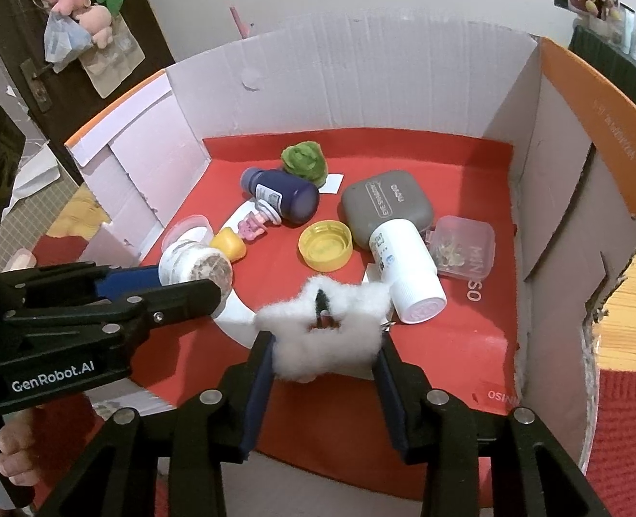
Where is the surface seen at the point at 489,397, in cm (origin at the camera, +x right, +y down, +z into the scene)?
(7.3, 5.9, 10.2)

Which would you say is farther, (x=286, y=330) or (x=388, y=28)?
(x=388, y=28)

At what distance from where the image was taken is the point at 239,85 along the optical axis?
19.4cm

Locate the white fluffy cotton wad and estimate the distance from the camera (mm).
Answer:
(324, 333), 106 mm

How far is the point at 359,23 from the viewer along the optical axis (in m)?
0.14

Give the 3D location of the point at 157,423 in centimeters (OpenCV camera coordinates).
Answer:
(-4.4, 4.5, 6.3)

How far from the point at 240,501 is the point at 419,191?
7.23 inches

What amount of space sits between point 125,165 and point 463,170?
244 millimetres

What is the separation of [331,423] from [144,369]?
0.375 feet

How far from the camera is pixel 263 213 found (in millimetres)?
181

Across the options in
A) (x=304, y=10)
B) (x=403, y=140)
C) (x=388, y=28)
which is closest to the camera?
(x=388, y=28)

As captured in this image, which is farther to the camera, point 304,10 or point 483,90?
point 304,10

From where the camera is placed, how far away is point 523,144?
14.9cm

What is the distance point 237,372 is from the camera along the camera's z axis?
0.08 meters

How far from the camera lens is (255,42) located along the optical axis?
6.43 inches

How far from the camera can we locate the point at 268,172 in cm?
18.8

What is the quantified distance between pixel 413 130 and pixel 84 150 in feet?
0.73

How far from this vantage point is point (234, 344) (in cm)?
14.7
